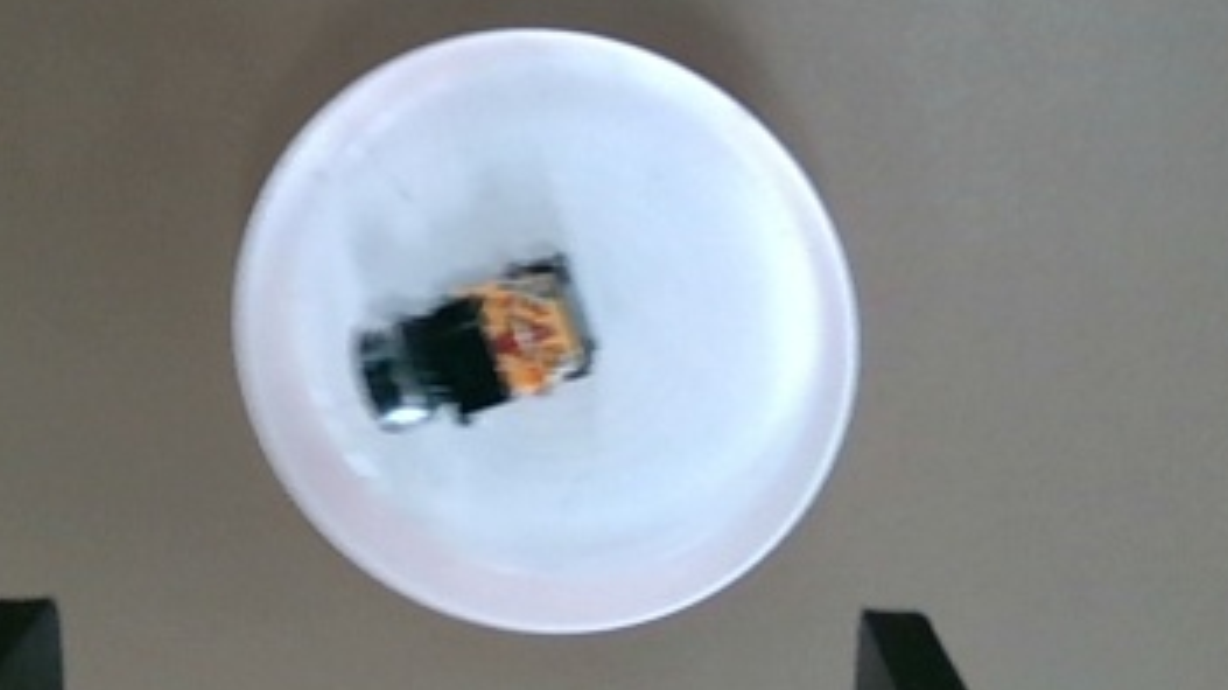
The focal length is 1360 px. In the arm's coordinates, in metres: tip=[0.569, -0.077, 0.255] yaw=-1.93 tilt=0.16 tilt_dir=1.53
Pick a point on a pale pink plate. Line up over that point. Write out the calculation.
Pale pink plate: pixel (593, 180)
Going straight down, the gripper lands at: (643, 213)
Offset right in the image ≈ -0.015 m
Offset up in the image ≈ 0.009 m
Image right, in the arm's axes = (cos(yaw), sin(yaw)) = (cos(-1.93), sin(-1.93)) = (-0.352, -0.936)
Image up, in the arm's axes = (-sin(yaw), cos(yaw)) = (0.936, -0.352)
Move = offset right × image right + offset up × image up = -0.015 × (-0.352, -0.936) + 0.009 × (0.936, -0.352) = (0.014, 0.011) m
Goal = tip + move = (0.569, -0.077) + (0.014, 0.011) = (0.583, -0.066) m
Length of the move = √(0.014² + 0.011²) = 0.018 m
Lined up to begin with (within 0.02 m)? 0.018 < 0.02, so yes
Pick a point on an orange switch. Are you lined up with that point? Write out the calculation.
Orange switch: pixel (484, 348)
Going straight down, the gripper lands at: (643, 213)
Offset right in the image ≈ -0.043 m
Offset up in the image ≈ -0.035 m
Image right, in the arm's axes = (cos(yaw), sin(yaw)) = (cos(-1.93), sin(-1.93)) = (-0.352, -0.936)
Image up, in the arm's axes = (-sin(yaw), cos(yaw)) = (0.936, -0.352)
Move = offset right × image right + offset up × image up = -0.043 × (-0.352, -0.936) + (-0.035) × (0.936, -0.352) = (-0.018, 0.053) m
Goal = tip + move = (0.569, -0.077) + (-0.018, 0.053) = (0.551, -0.024) m
Length of the move = √((-0.018)² + 0.053²) = 0.056 m
Lined up (within 0.02 m)? 0.056 ≥ 0.02, so no
